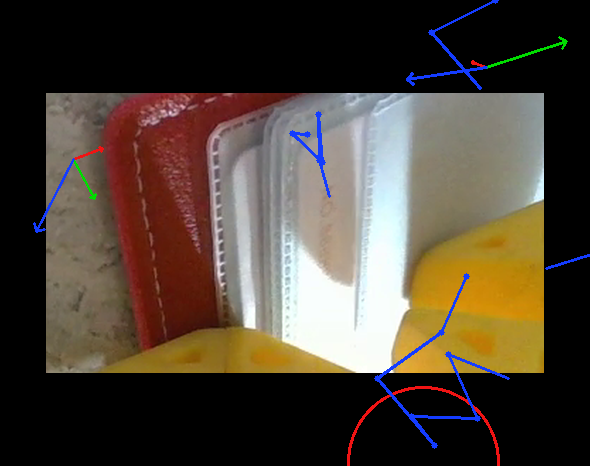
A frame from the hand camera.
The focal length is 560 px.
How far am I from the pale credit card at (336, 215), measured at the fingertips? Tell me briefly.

Straight-line range from the fingertips to the pale credit card at (336, 215): 0.031 m.

